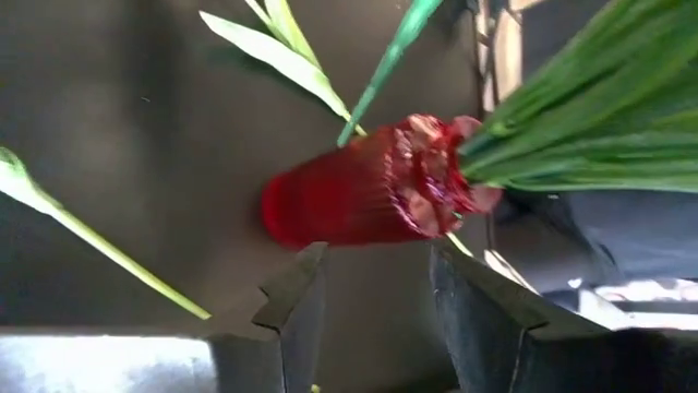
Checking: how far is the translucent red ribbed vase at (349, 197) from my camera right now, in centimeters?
About 15.4 centimeters.
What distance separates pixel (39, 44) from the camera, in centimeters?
About 16.2 centimeters.
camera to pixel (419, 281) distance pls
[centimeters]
About 29.3 centimeters.
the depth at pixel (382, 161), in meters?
About 0.138 meters.
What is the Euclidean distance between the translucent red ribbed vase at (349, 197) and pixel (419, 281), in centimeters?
About 16.5 centimeters.
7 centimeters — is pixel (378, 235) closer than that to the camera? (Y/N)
N.
